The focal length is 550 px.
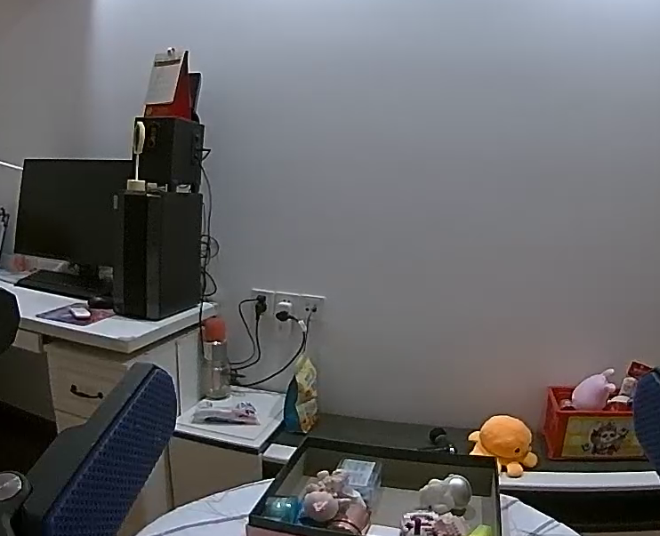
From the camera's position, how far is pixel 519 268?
5.161ft

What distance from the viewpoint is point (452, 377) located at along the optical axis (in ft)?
5.43

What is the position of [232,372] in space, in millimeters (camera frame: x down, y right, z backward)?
(354, -331, -1811)

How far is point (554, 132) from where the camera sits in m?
1.50

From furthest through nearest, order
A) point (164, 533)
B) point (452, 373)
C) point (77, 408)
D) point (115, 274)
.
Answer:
1. point (452, 373)
2. point (115, 274)
3. point (77, 408)
4. point (164, 533)

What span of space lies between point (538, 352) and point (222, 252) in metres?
1.05

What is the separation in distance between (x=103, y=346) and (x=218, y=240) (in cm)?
60.1

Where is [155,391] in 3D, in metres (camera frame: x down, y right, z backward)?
(0.027, -0.038, -0.114)

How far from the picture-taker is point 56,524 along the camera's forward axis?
80 millimetres

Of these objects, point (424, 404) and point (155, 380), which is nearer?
point (155, 380)

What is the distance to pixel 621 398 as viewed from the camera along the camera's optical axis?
1.43m

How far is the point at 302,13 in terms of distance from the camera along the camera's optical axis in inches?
64.96

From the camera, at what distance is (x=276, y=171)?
5.647ft

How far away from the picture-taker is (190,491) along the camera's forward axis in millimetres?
1488

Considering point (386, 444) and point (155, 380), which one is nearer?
point (155, 380)

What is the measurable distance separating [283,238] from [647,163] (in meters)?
1.16

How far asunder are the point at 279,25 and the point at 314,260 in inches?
30.49
